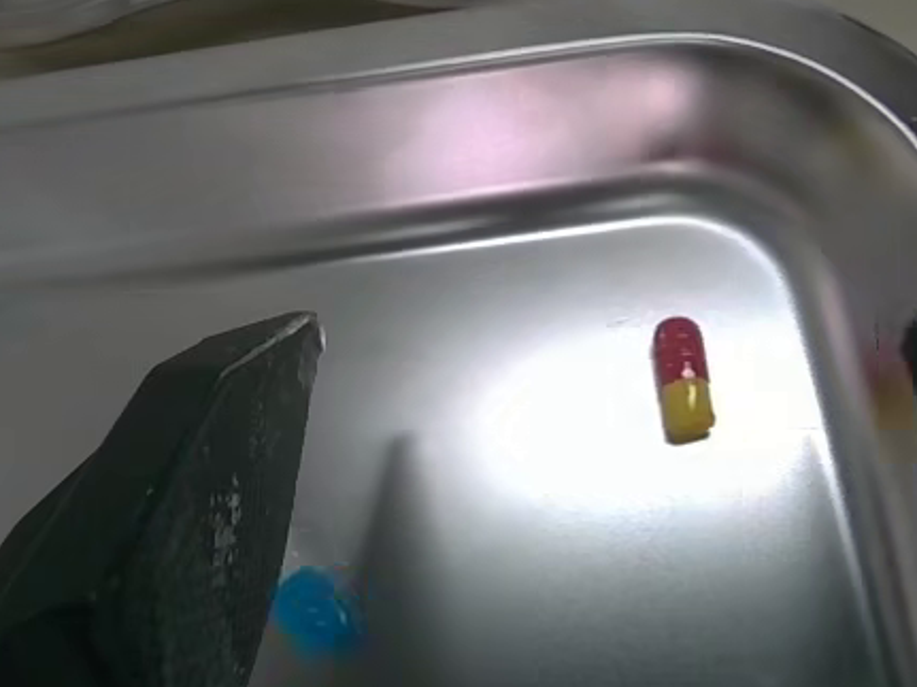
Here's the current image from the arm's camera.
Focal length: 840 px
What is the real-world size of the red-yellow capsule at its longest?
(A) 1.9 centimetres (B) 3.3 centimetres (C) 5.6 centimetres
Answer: (A)
